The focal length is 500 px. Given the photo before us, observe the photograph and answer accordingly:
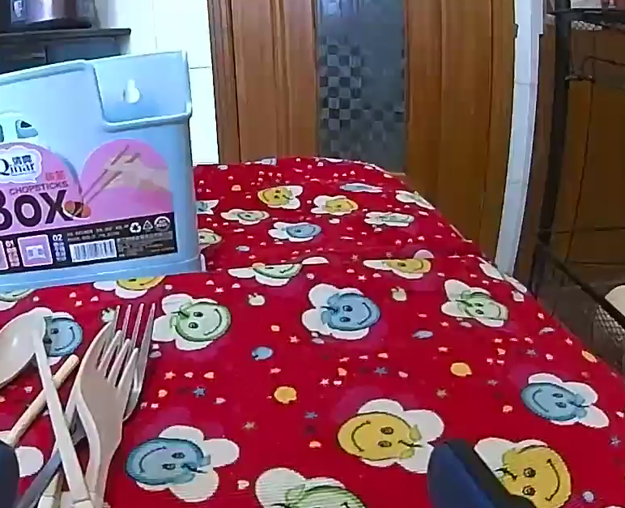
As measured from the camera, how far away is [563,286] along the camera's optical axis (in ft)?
1.454

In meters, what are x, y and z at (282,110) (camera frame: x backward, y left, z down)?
(-1.411, 0.076, -0.418)

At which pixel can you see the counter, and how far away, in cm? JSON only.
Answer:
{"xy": [382, 306], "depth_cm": 25.0}

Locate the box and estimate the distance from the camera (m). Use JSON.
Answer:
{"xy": [42, 193], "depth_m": 0.235}

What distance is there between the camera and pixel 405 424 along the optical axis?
0.171 metres

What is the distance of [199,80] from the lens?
1.395 metres

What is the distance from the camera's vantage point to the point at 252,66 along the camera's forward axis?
1.359 meters

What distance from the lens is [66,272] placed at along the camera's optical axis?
25.8 cm

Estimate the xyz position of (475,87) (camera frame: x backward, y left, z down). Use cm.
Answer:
(-131.8, -47.8, -47.4)

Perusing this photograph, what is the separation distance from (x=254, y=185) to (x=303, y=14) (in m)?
1.040

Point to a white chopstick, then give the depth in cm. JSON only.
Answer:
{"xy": [74, 468], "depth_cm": 12.4}

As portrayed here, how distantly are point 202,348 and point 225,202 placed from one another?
22.9cm

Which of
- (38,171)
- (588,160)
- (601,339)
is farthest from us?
(588,160)

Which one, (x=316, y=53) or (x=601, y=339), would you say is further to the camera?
(x=316, y=53)

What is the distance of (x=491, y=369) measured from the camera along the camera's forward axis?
0.199 metres

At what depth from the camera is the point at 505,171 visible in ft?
4.571

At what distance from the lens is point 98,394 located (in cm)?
16.2

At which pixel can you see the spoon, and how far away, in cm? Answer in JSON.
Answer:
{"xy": [14, 347], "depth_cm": 19.8}

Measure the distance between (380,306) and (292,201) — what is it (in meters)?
0.199

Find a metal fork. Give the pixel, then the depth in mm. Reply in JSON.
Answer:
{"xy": [140, 369], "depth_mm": 191}

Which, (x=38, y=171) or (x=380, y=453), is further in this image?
(x=38, y=171)

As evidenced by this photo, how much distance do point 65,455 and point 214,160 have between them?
142.6cm
